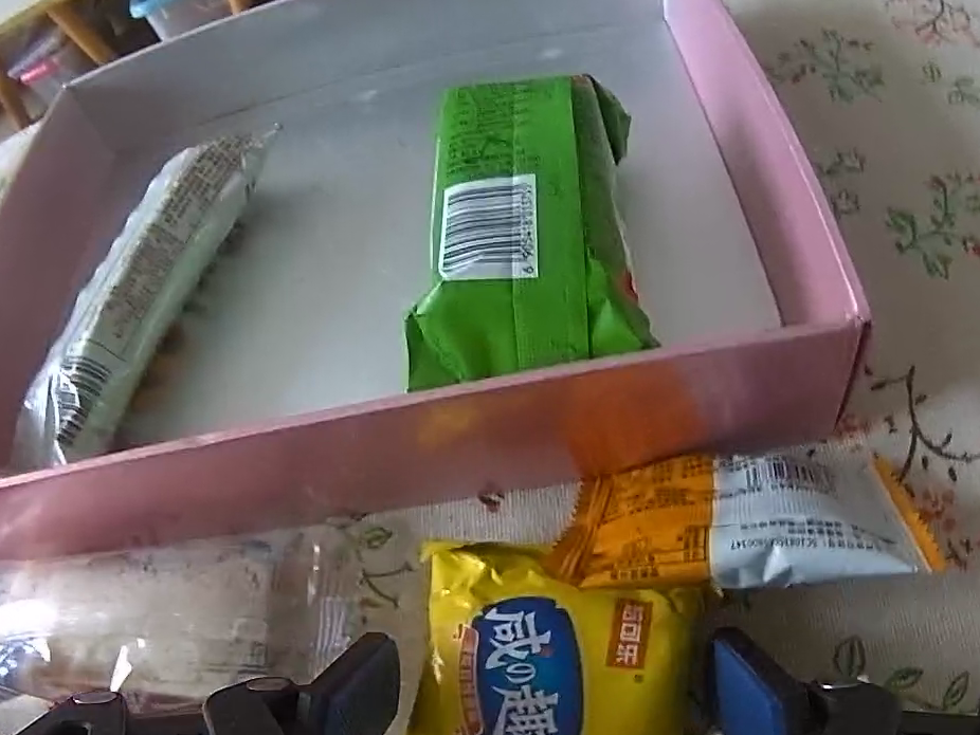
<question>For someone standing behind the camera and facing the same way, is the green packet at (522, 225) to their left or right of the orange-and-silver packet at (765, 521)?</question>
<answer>left</answer>
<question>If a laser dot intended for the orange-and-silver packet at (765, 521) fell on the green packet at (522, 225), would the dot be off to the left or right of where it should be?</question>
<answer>left</answer>
